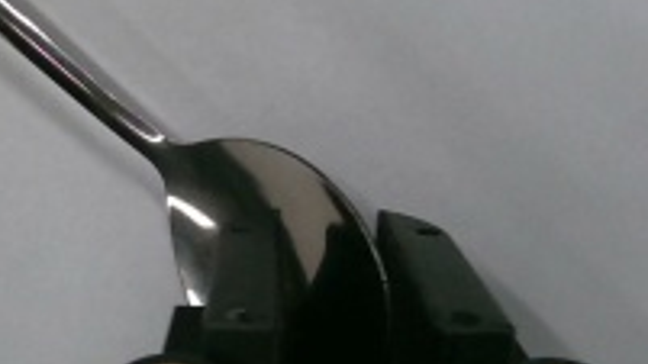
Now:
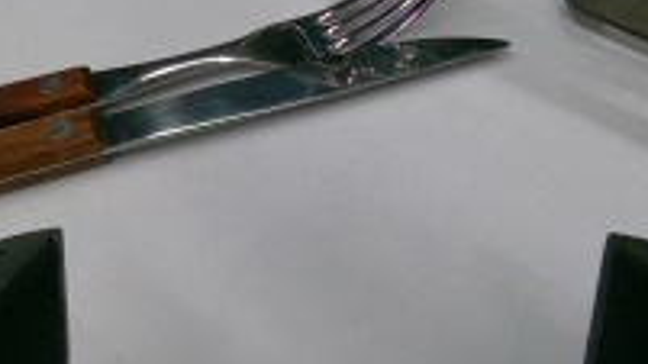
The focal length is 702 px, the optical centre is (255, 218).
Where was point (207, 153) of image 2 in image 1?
out of view
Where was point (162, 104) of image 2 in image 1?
out of view
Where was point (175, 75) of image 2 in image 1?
out of view
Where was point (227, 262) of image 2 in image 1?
out of view
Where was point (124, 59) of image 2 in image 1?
out of view
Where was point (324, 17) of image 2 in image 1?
out of view
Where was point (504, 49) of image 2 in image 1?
out of view
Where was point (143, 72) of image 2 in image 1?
out of view
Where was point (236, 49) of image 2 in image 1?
out of view
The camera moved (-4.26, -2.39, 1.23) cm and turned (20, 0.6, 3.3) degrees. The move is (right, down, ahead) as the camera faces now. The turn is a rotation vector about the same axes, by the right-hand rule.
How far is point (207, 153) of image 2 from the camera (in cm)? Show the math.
In image 1: out of view, so can't triangulate
Depth ≈ 17.2 cm
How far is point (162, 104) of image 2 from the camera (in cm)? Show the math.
In image 1: out of view, so can't triangulate
Depth ≈ 17.6 cm
